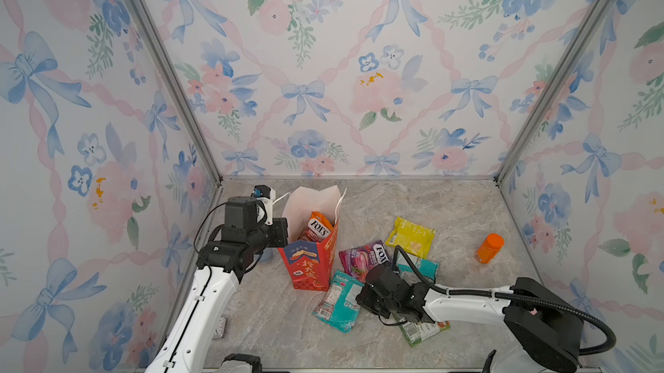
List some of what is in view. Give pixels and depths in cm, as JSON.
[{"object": "orange plastic bottle", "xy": [492, 243], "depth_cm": 91.5}, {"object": "small square clock", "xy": [219, 332], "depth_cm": 81.6}]
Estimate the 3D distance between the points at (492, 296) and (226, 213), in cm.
50.1
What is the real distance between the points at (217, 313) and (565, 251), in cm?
99.1
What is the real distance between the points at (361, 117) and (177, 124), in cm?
62.4
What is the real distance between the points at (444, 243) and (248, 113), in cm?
82.6
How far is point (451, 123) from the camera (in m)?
1.072
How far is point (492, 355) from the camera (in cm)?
67.6
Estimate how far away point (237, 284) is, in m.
0.535
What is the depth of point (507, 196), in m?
1.232
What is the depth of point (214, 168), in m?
1.209
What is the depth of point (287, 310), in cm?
88.3
